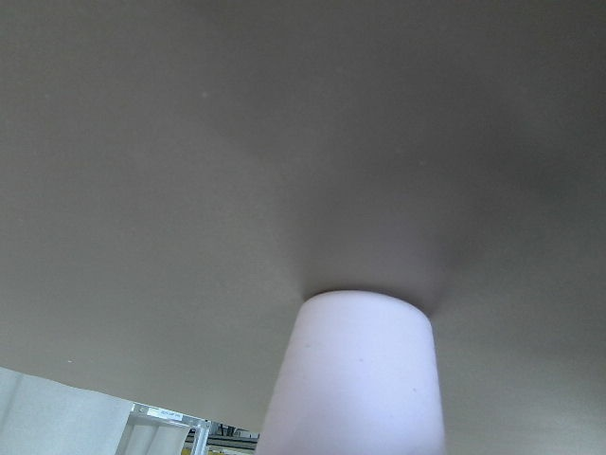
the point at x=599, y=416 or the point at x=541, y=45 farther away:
The point at x=599, y=416.
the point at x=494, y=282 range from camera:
15.1 cm.
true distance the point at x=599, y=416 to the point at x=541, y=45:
30.6 cm.
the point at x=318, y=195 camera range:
12.4 cm.
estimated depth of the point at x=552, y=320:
17.0 cm.
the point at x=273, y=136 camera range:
10.6 cm.
